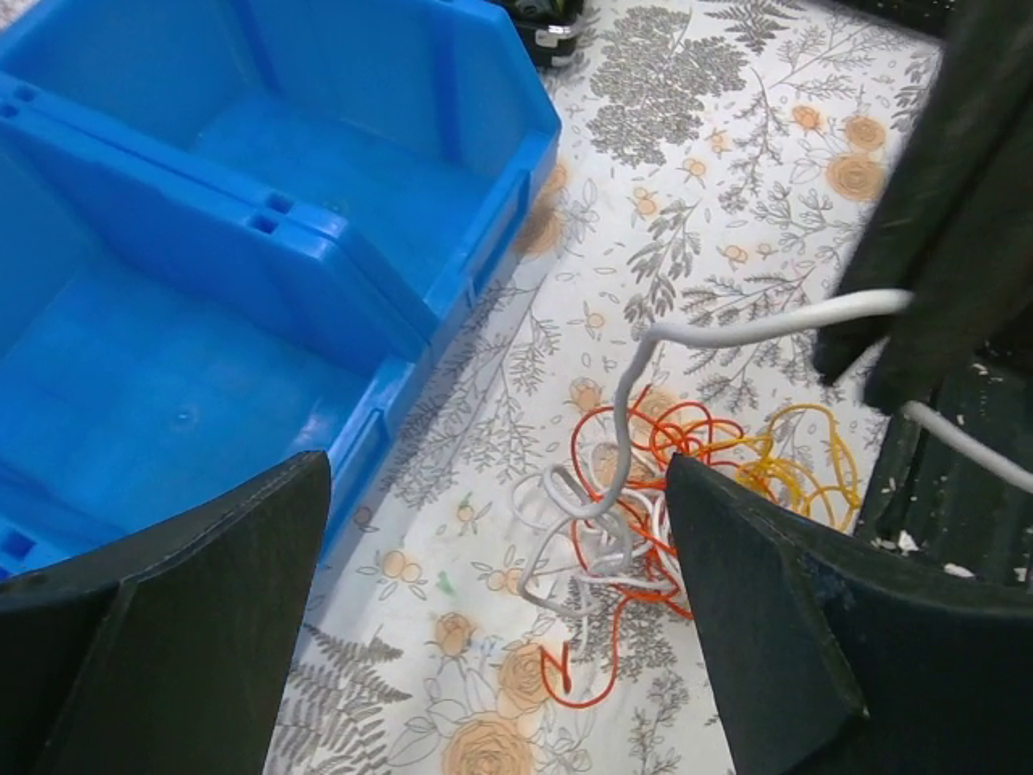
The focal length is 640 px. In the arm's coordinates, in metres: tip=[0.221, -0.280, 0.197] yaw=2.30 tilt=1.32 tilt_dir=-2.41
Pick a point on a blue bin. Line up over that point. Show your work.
Blue bin: pixel (389, 125)
Where the gripper would land: (494, 583)
Gap right in the picture ≈ -0.070 m
Gap up in the picture ≈ 0.274 m
Picture right, in the arm's axes = (cos(yaw), sin(yaw)) = (cos(2.30), sin(2.30)) = (-0.666, 0.746)
Picture up, in the arm's axes = (-sin(yaw), cos(yaw)) = (-0.746, -0.666)
Move = gap right · picture right + gap up · picture up = -0.070 · (-0.666, 0.746) + 0.274 · (-0.746, -0.666) = (-0.158, -0.235) m
New position = tip + move = (0.221, -0.280) + (-0.158, -0.235) = (0.063, -0.515) m
Distance to move = √((-0.158)² + (-0.235)²) = 0.283 m
Lined up before moving (within 0.02 m)? 0.283 ≥ 0.02, so no
